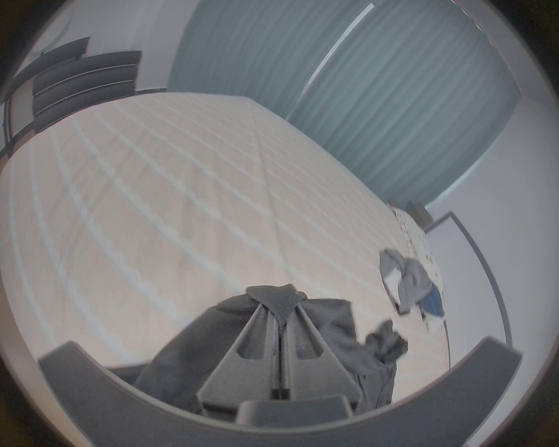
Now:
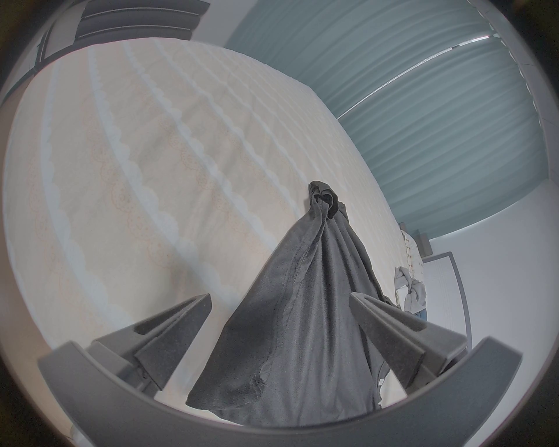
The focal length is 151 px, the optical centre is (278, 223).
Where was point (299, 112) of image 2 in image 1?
[208, 124]
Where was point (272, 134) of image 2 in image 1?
[148, 160]
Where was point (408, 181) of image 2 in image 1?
[380, 154]
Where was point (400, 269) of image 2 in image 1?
[386, 252]
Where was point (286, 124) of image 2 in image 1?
[177, 142]
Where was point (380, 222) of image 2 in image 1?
[344, 206]
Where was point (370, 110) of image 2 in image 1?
[316, 98]
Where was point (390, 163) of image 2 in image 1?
[355, 142]
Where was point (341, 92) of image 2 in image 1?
[282, 91]
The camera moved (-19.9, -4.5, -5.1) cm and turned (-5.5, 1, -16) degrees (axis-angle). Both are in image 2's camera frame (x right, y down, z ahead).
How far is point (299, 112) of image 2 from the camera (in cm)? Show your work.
In image 1: (208, 124)
Lens distortion: too large to triangulate
Depth by eye ≈ 41.7 cm
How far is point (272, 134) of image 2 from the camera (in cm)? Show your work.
In image 1: (148, 160)
Lens distortion: too large to triangulate
Depth by eye ≈ 25.6 cm
